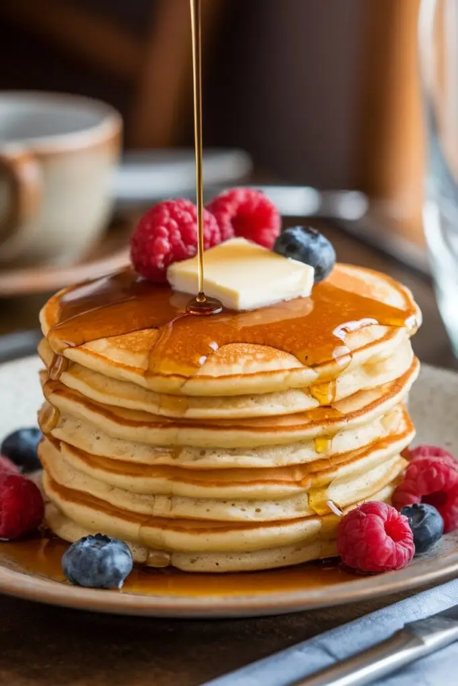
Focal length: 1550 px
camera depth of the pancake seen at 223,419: 37.7 cm.
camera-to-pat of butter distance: 40.4 cm.
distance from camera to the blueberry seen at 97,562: 36.9 cm.
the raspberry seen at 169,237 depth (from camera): 42.2 cm.
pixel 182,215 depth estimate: 42.4 cm.
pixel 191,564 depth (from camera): 38.7 cm.
